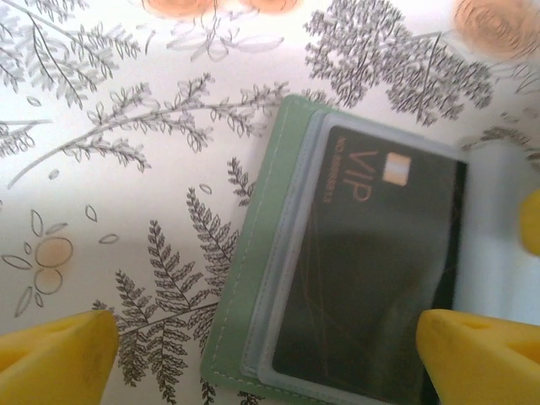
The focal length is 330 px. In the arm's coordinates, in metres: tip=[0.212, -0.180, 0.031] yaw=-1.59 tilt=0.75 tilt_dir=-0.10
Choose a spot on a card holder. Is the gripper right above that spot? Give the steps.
Card holder: at (245, 278)
Where the gripper would land: (276, 321)
Gap right in the image ≈ -0.010 m
Gap up in the image ≈ 0.014 m
Image right, in the arm's axes = (cos(yaw), sin(yaw)) = (cos(-1.59), sin(-1.59)) = (-0.019, -1.000)
Image up, in the arm's axes = (-sin(yaw), cos(yaw)) = (1.000, -0.019)
Move = gap right * image right + gap up * image up = -0.010 * (-0.019, -1.000) + 0.014 * (1.000, -0.019) = (0.014, 0.010) m
Goal = tip + move = (0.212, -0.180) + (0.014, 0.010) = (0.226, -0.170) m
Distance to move = sqrt(0.014^2 + 0.010^2) = 0.017 m
Lined up (within 0.02 m)? 0.017 < 0.02, so yes
